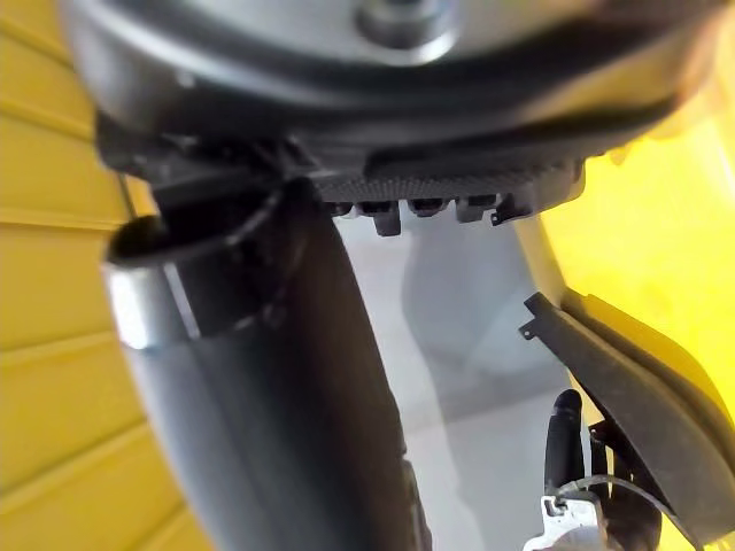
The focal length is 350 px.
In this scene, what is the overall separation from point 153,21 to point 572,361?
1.097ft

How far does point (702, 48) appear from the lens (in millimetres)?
68

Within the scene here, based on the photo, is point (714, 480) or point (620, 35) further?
point (714, 480)

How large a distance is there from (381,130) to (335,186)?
0.042ft

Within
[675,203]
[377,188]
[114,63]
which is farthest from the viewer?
[675,203]

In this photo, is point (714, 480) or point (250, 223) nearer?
point (250, 223)

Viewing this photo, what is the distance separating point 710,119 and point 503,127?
14.4 cm

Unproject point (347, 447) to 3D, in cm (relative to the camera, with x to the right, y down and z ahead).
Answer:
(-0.5, 2.7, 5.8)

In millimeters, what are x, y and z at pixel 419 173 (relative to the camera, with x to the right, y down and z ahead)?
(9, -22, 69)

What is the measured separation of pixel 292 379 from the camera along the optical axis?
52mm

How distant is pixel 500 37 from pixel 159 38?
0.167 feet

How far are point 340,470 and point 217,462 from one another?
1.9cm

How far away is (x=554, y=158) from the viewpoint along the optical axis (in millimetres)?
61

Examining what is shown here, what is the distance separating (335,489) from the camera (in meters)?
0.057

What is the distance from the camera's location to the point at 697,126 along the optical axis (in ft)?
0.478

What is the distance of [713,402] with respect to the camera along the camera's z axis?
0.186 m

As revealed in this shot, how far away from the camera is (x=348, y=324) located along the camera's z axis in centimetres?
6.2

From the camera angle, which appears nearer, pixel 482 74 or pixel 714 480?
pixel 482 74

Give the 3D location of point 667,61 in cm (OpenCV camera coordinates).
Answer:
(4.5, -3.4, 5.2)

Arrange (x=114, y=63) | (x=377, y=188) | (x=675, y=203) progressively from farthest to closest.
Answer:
(x=675, y=203)
(x=377, y=188)
(x=114, y=63)

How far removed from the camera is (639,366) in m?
0.239

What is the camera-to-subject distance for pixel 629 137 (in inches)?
2.43

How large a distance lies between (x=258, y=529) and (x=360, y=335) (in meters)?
0.034
